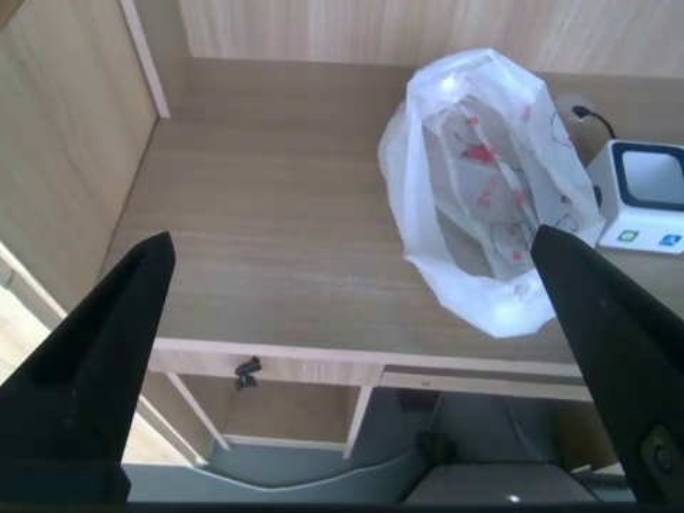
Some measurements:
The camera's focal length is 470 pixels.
The photo places pixel [318, 60] at a depth of 71 cm.
In this photo, of pixel [634, 23] and pixel [292, 346], the one closer to the camera is pixel [292, 346].
Depth comparison of pixel [67, 127] and pixel [272, 43]: the farther is pixel [272, 43].
